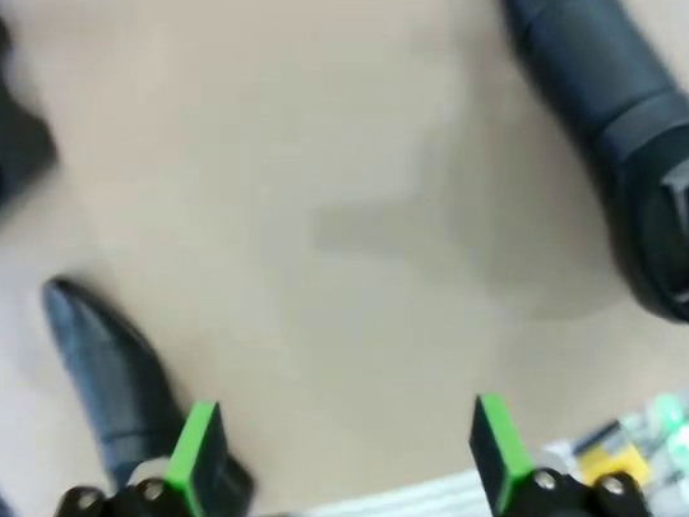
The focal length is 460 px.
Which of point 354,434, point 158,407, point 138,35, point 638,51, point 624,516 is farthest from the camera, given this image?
point 354,434

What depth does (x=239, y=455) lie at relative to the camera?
0.398 m

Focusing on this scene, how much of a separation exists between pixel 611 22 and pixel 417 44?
12.3 centimetres

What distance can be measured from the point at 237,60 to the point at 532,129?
7.94 inches

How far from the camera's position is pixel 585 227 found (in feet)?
0.964

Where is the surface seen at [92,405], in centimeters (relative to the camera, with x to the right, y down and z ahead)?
(-20.8, 11.9, 33.1)

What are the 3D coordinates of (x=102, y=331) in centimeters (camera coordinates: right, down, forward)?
(-19.6, 5.8, 33.9)

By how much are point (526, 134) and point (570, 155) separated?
0.034 m

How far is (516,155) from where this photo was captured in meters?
0.287

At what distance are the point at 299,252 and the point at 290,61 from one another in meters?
0.132

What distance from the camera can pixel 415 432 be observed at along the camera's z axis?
36.2cm

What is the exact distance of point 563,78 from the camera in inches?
8.80

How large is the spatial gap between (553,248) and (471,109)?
111 mm

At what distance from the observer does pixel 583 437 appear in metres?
0.495

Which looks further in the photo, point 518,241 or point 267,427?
point 267,427

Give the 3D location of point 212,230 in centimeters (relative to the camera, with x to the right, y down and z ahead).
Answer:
(-9.7, -2.1, 33.2)

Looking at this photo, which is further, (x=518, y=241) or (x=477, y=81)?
(x=518, y=241)

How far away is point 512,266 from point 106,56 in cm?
33.9

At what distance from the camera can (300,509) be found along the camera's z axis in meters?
0.410

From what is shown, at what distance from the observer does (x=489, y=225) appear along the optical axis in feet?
0.996

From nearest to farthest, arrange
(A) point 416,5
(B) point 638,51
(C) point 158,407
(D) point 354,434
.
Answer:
1. (B) point 638,51
2. (A) point 416,5
3. (C) point 158,407
4. (D) point 354,434

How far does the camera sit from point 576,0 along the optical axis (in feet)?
0.685
